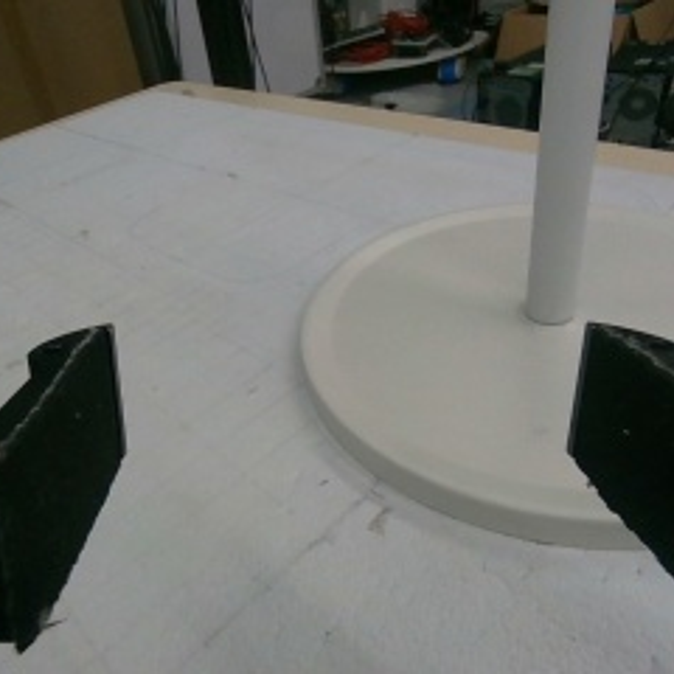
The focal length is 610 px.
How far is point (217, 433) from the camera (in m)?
0.239
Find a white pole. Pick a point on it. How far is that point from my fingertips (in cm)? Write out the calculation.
Where the fingertips would meet: pixel (331, 371), depth ≈ 11.2 cm
White pole: pixel (565, 82), depth ≈ 19.5 cm
Forward = object depth - fingertip depth = 19.5 - 11.2 = 8.3 cm
Right of the fingertips ≈ 8.2 cm
Down from the fingertips ≈ -8.8 cm
Total distance = sqrt(forward^2 + right^2 + down^2) = sqrt(8.3^2 + 8.2^2 + (-8.8)^2) = 14.6 cm
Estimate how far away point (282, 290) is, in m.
0.318
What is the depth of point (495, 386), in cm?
22.0
